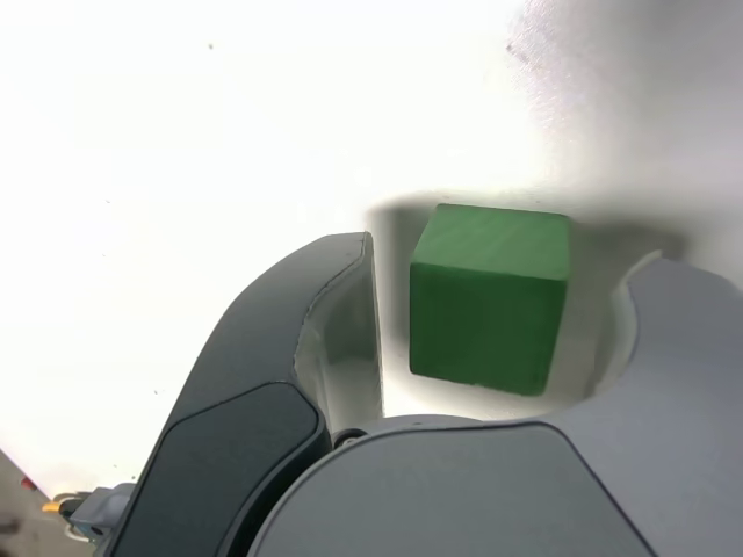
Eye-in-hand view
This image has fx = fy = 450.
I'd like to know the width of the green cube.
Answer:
3.9 cm
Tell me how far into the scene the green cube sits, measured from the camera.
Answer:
11.5 cm
